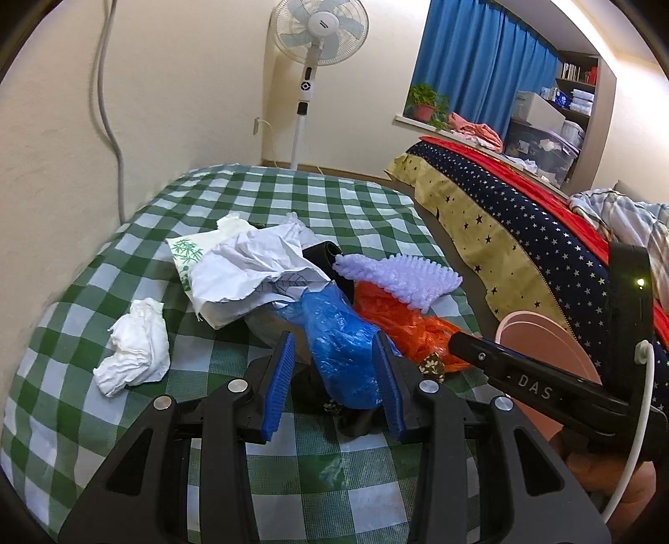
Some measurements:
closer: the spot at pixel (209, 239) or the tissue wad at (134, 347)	the tissue wad at (134, 347)
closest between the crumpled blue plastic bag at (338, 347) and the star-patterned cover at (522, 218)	the crumpled blue plastic bag
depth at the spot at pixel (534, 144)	60.8 in
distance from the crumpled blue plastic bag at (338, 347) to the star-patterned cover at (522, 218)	20.3 in
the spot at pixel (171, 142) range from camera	14.6 in
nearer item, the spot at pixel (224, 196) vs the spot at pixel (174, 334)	the spot at pixel (174, 334)
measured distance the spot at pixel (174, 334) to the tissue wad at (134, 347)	1.8 in
